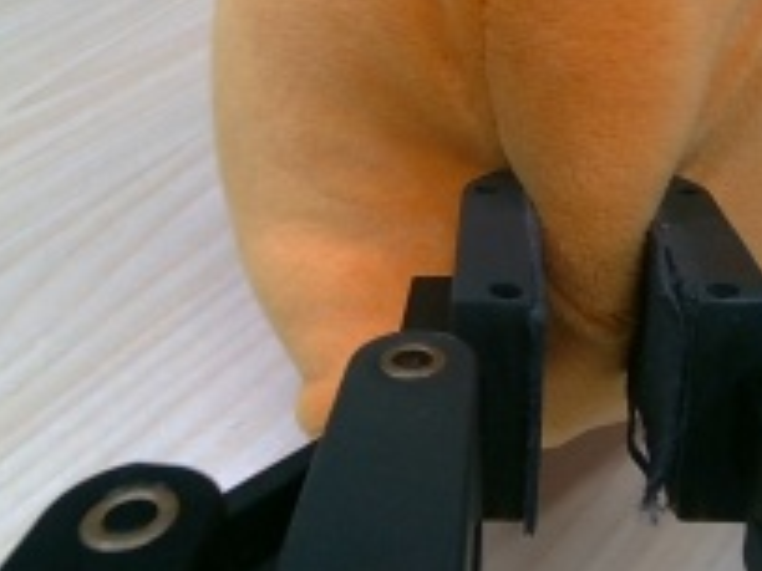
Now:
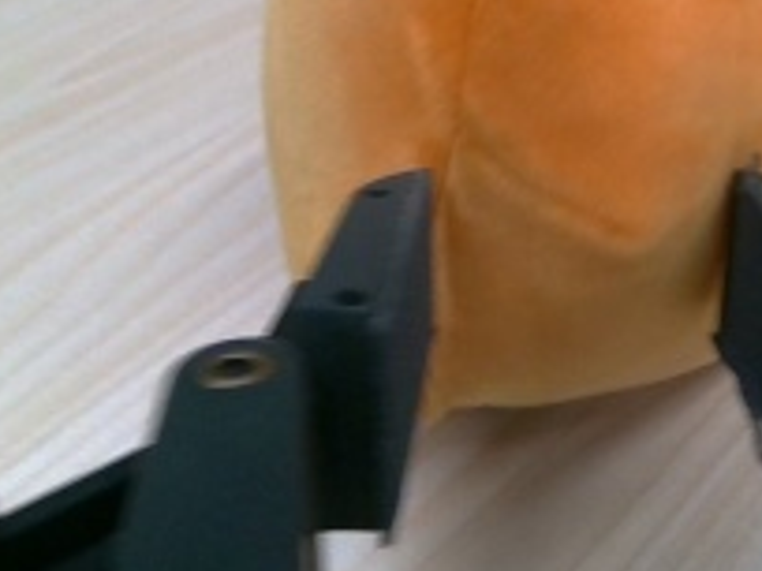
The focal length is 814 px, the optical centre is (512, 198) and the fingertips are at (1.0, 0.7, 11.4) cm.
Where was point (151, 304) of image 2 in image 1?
[96, 328]
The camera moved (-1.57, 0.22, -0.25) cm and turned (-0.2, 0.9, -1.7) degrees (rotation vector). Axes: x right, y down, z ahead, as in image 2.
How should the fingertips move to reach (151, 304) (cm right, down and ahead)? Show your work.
Same point in image 1: (96, 328)
Lens distortion: small
Corrected for the turn = (96, 328) rotated by (0.2, -0.9, 1.7) degrees = (76, 313)
Parallax in x = 76 − 151 = -75 px
Pixels from centre = 76 − 512 = -436 px
Depth = (focal length × move right − pixels from centre × move ahead) / parallax = (814 × (-1.57) − (-436) × (-0.25)) / (-75) = (-1277.98 − 109) / (-75) = -1386.98 / (-75) = 18.5 cm
Right of the camera = (x − centre x) × depth / focal length = (151 − 512) × 18.5 / 814 = -8.2 cm
Down from the camera = (y − centre y) × depth / focal length = (304 − 198) × 18.5 / 814 = 2.4 cm
Offset = (right, down, depth) − fingertips = (-8.2, 2.4, 18.5) − (1.0, 0.7, 11.4) = (-9.2, 1.7, 7.1) cm
If I closed now, would that point be between the fingertips? no
